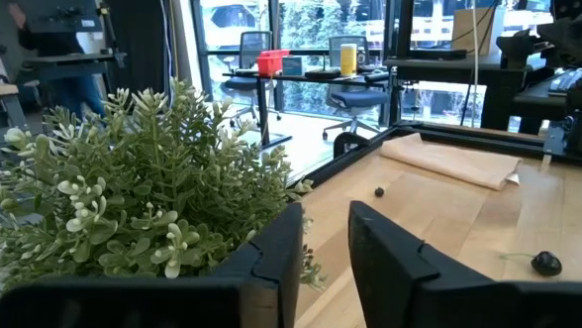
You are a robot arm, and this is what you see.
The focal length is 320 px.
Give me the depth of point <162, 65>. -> 4385 mm.
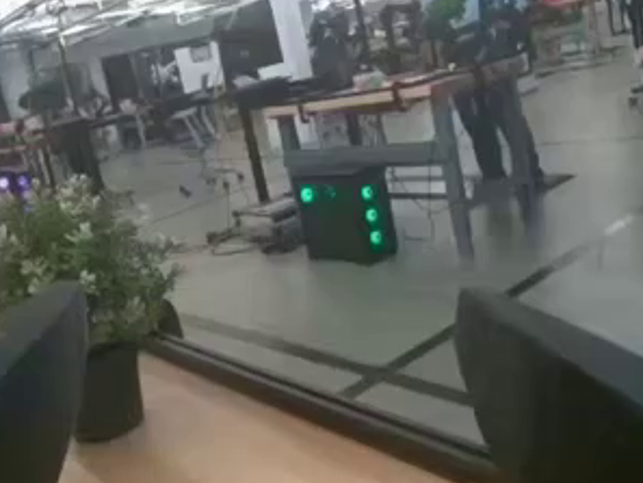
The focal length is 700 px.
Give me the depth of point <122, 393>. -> 564 mm.
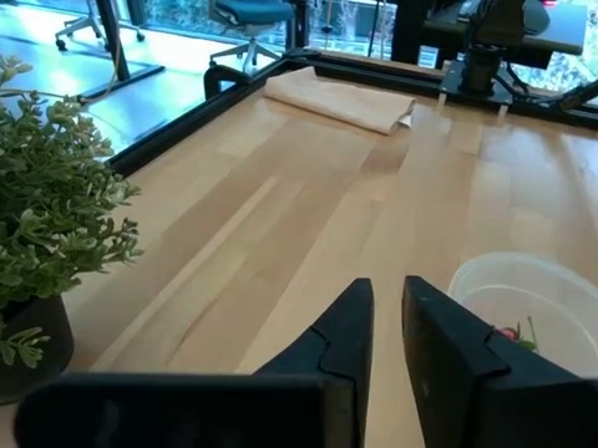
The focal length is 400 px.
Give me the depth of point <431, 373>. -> 78 mm.
